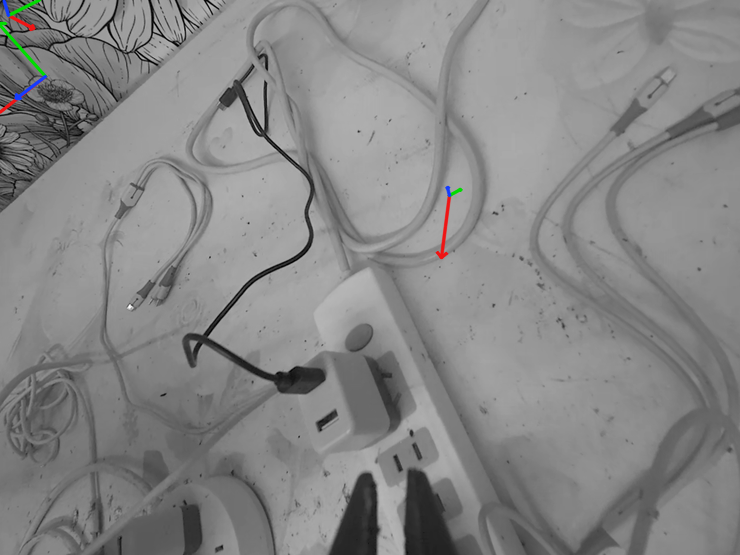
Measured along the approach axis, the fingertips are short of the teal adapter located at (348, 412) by 7.1 cm.
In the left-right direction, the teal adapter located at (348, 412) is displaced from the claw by 1.6 cm to the left.
